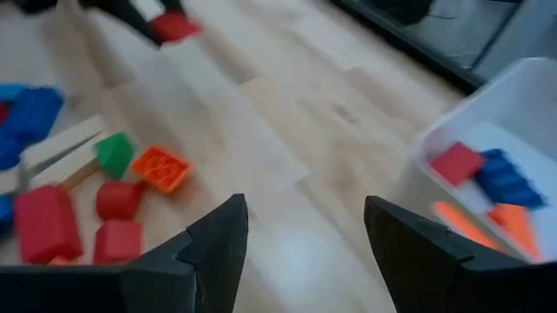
**Question:** Which side of the orange block seen at column 159, row 166, right or left from the camera's view, is nearer to the small red block seen at column 457, row 164 for a hand to reach in? Return JSON.
**Answer:** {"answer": "right"}

**Question:** To set a cup at the far left of the pair in the image, next to which object should it go, the orange block seen at column 159, row 166 or the small red block seen at column 457, row 164? Return JSON.
**Answer:** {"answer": "the orange block"}

